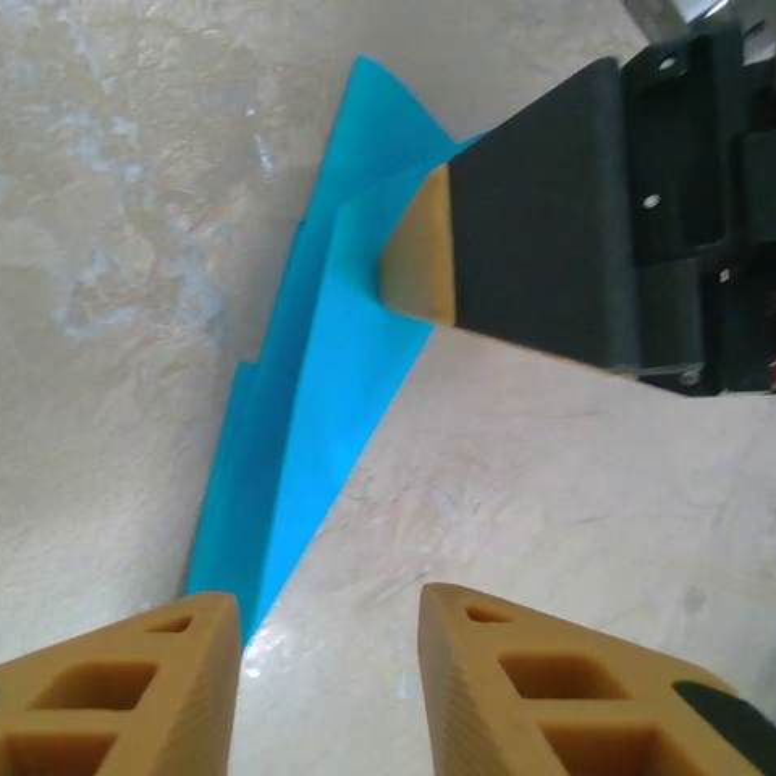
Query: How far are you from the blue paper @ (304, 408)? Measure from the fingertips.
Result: About 2.8 in
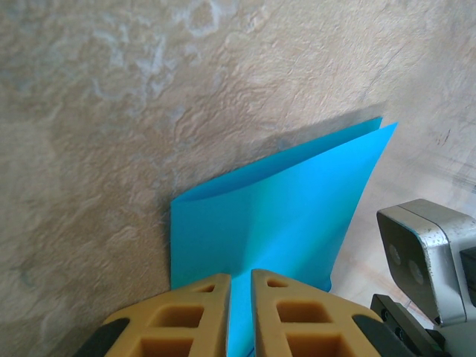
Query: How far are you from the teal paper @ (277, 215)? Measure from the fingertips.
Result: About 1.0 in
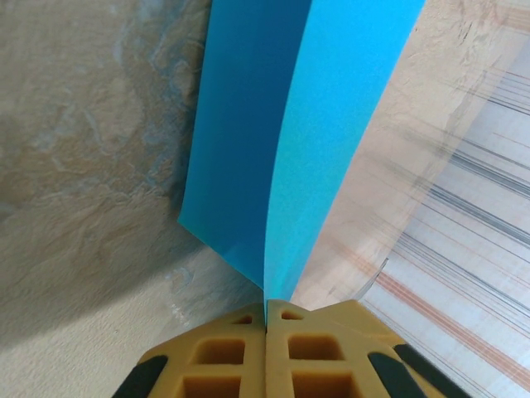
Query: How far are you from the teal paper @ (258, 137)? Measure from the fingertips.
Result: About 2.2 in
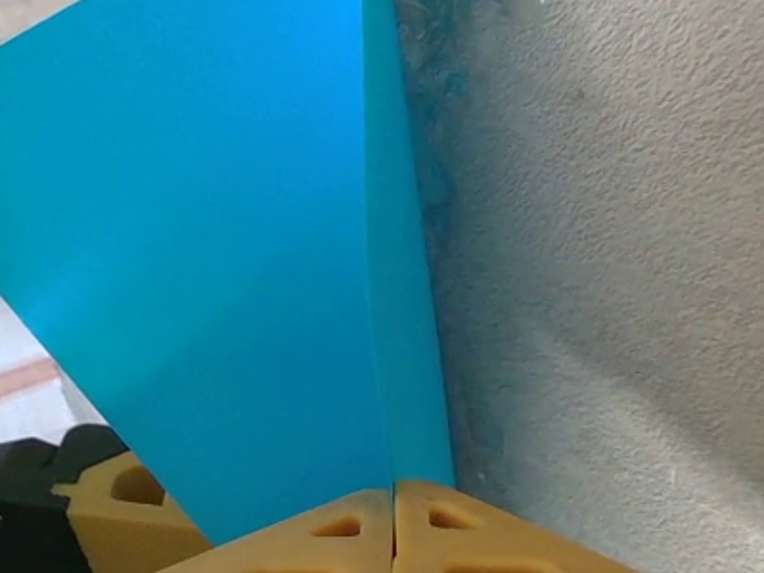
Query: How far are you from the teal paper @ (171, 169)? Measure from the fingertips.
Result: About 2.0 in
